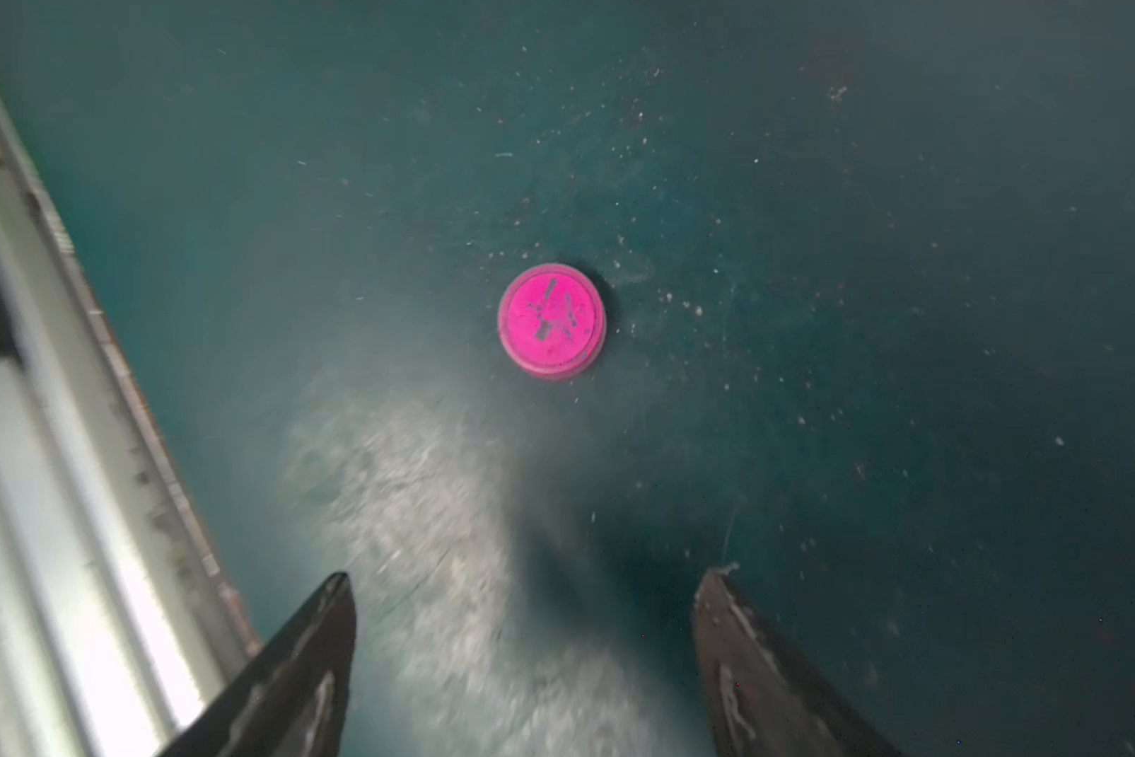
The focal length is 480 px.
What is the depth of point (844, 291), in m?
0.143
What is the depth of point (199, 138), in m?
0.202
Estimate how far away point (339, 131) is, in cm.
18.9
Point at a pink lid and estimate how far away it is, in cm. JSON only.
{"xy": [552, 319], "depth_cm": 14.9}
